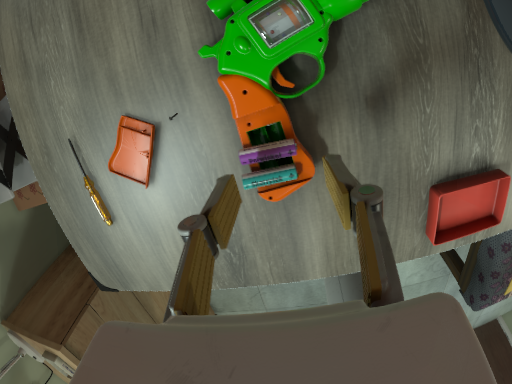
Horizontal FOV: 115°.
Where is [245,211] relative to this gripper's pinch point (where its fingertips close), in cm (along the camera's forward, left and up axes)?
(11.8, 2.8, -2.3)

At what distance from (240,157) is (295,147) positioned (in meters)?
0.048

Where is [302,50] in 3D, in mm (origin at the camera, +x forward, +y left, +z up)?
(179, -37, 112)

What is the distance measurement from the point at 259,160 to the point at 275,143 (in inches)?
0.79

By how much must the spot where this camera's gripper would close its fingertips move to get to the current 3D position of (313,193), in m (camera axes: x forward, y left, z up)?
(0.100, -0.045, -0.003)

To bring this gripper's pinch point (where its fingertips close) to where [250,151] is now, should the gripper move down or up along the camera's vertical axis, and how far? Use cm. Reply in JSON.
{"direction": "up", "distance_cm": 3.4}

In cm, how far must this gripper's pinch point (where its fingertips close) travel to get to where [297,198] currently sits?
10.8

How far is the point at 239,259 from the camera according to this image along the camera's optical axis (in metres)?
0.324

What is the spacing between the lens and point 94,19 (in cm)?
19.6

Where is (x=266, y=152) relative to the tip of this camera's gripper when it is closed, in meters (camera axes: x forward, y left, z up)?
(0.043, 0.008, 0.032)

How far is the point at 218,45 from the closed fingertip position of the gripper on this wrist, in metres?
0.133

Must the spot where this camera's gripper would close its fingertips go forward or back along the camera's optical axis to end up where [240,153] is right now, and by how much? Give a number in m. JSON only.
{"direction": "forward", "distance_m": 0.048}

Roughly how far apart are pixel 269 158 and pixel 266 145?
0.45 inches

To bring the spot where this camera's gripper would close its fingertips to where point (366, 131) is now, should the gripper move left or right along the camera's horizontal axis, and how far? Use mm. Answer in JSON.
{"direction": "right", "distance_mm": 94}

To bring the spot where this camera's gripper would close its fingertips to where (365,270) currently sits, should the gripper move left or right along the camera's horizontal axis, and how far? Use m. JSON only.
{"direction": "right", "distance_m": 0.021}

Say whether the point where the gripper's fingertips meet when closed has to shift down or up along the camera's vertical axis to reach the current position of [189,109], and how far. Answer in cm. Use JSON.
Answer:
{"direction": "up", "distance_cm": 8.1}

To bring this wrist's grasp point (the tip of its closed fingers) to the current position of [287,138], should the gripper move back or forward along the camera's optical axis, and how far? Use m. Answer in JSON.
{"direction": "forward", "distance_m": 0.049}

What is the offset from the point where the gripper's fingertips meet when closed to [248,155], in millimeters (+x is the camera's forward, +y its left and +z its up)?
(46, 23, 30)

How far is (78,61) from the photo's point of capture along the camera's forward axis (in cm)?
21.9

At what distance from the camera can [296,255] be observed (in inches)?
12.32
